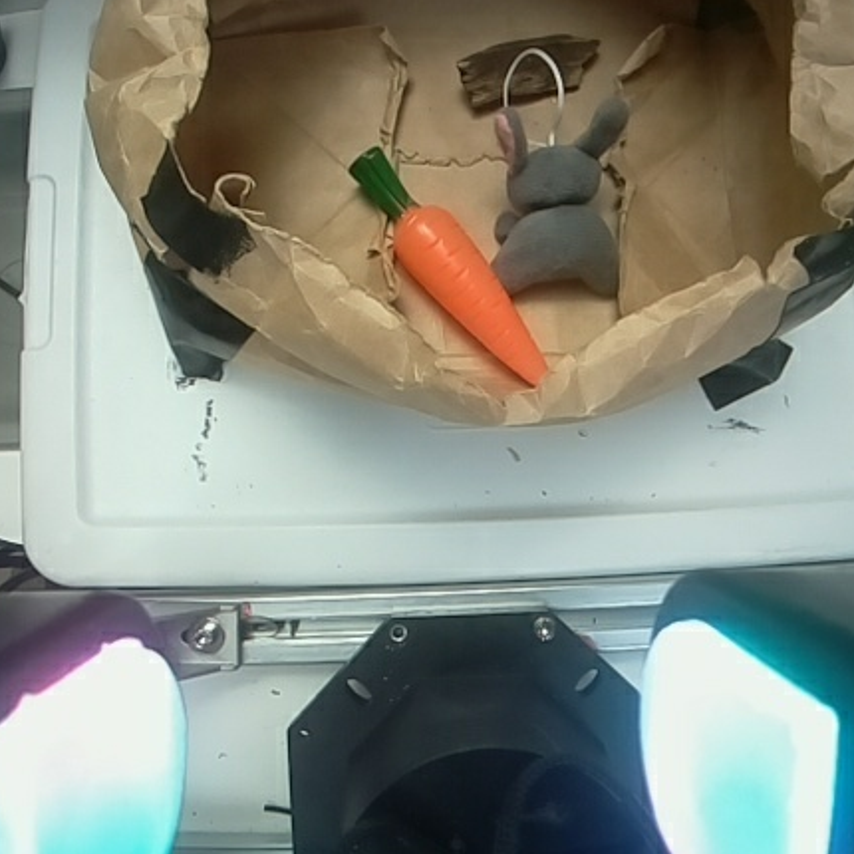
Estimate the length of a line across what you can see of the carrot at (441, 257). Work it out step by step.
Actual size ≈ 11.8 cm
Edge pixels: (350, 165), (542, 358)
Size in pixels = sqrt((542 - 350)^2 + (358 - 165)^2) = 272 px
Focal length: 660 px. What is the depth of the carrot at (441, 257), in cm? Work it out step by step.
Distance from the camera = focal length * actual size / size in pixels = 660 * 11.8 / 272 = 28.6 cm
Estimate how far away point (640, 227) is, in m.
0.294
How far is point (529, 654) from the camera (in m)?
0.261
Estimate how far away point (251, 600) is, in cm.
28.2
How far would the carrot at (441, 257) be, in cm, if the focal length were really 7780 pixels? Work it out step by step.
Distance from the camera = focal length * actual size / size in pixels = 7780 * 11.8 / 272 = 337.5 cm
